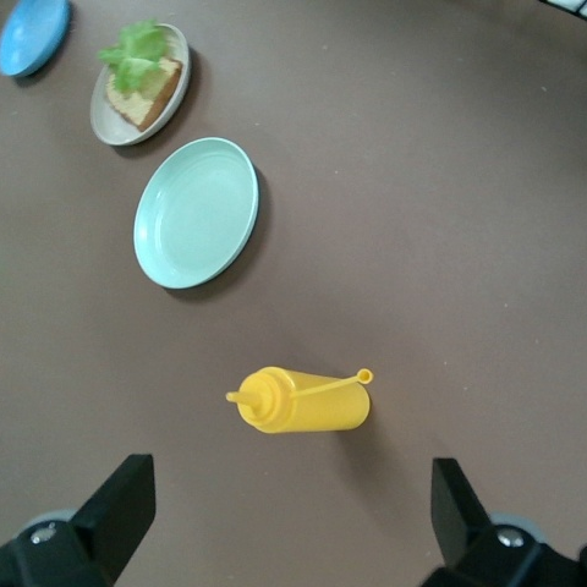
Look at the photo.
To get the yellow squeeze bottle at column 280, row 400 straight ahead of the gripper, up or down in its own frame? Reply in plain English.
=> Shift down.
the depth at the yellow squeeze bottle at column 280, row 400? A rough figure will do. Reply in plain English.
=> Around 33 cm.
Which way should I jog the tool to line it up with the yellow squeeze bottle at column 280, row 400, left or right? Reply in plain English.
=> Looks like left.
